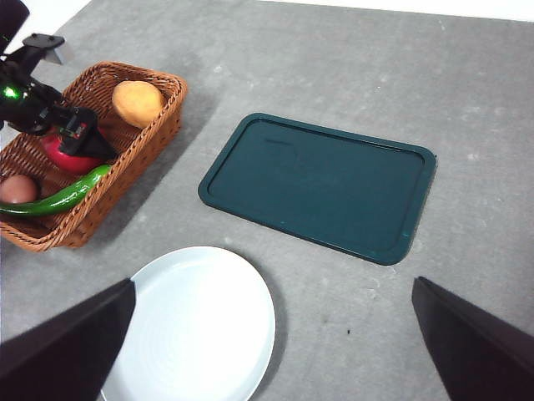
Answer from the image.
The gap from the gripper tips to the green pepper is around 43.8 cm.
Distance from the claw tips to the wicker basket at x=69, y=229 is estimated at 37.0 cm.
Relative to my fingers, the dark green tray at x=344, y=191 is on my right.
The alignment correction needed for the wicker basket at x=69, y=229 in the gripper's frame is 22.5 cm left and 10.9 cm down.
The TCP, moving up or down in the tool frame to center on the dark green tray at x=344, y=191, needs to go 8.2 cm down.
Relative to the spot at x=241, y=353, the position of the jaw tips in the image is higher.
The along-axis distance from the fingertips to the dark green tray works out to 31.7 cm.
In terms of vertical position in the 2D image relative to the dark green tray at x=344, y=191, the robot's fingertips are further down.
